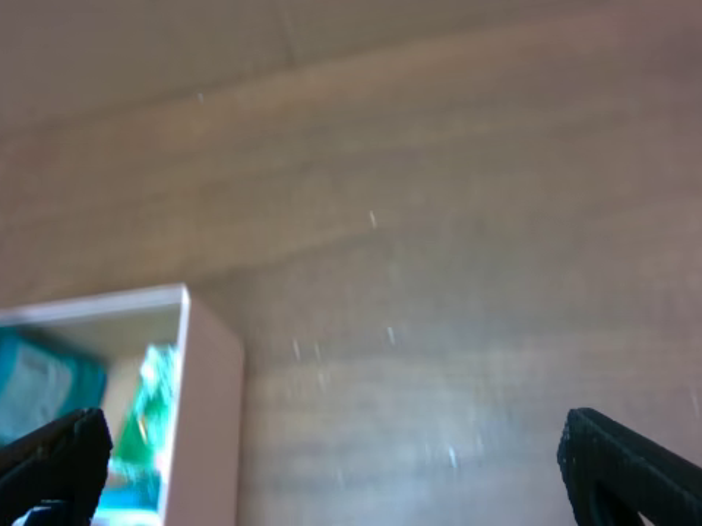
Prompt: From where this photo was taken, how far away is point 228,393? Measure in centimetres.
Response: 34.2 cm

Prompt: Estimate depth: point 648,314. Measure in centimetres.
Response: 34.4 cm

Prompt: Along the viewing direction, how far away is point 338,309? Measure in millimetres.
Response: 392 mm

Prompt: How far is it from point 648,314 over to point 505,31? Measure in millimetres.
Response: 341 mm

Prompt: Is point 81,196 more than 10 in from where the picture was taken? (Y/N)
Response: Y

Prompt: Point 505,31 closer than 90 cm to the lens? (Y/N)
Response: Y

